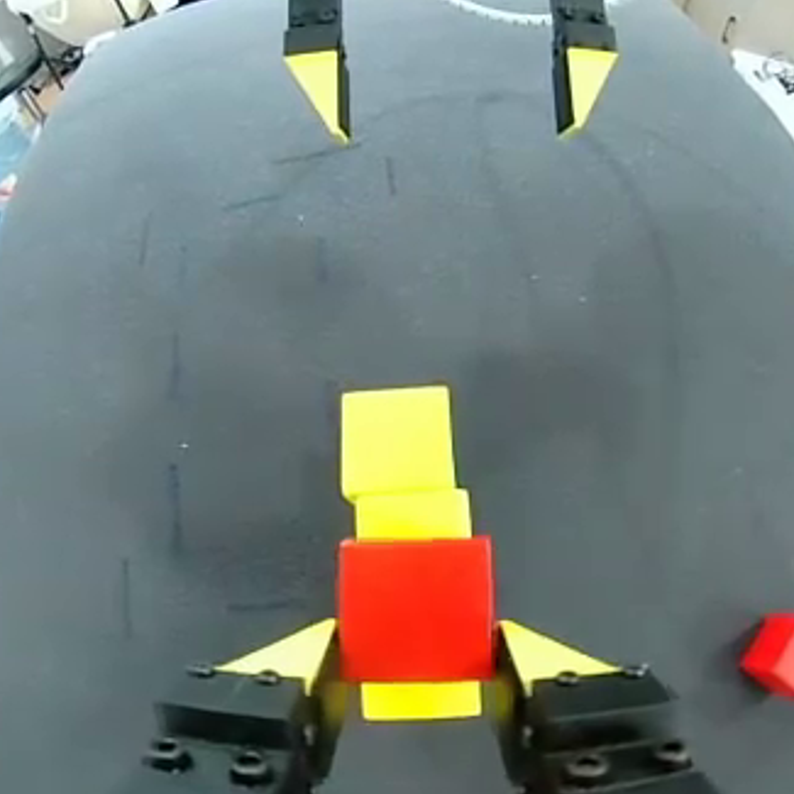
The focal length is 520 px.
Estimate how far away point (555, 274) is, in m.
0.26
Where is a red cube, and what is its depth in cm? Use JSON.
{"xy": [418, 616], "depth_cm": 11.3}
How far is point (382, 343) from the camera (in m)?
0.25
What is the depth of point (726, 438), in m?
0.23
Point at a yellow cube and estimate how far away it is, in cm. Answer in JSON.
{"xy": [397, 433], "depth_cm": 14.2}
